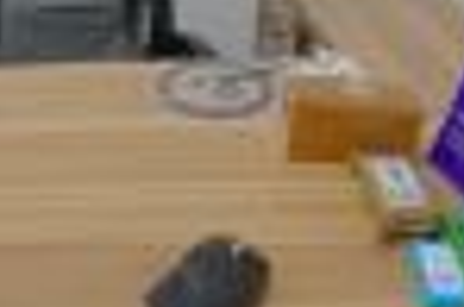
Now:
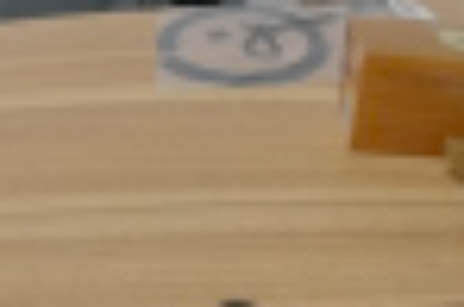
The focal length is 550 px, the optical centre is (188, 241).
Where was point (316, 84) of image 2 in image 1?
[265, 116]
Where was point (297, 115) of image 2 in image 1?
[253, 138]
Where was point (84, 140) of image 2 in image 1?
[119, 152]
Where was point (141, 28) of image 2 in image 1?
[144, 75]
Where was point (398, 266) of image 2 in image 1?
[312, 223]
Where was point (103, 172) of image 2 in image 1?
[134, 171]
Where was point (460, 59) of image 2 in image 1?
[354, 102]
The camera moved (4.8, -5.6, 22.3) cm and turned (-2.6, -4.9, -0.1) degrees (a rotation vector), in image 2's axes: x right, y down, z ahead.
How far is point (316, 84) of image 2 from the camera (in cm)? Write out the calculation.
Same point in image 1: (265, 116)
Lens distortion: too large to triangulate
Estimated depth ≈ 42.9 cm
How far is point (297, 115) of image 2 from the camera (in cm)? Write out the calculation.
Same point in image 1: (253, 138)
Lens distortion: small
Without the rotation = (253, 138) rotated by (2.6, 4.9, 0.1) degrees = (302, 110)
Disparity in x = 302 − 297 = 5 px, too small to triangulate
Estimated depth ≈ 39.6 cm
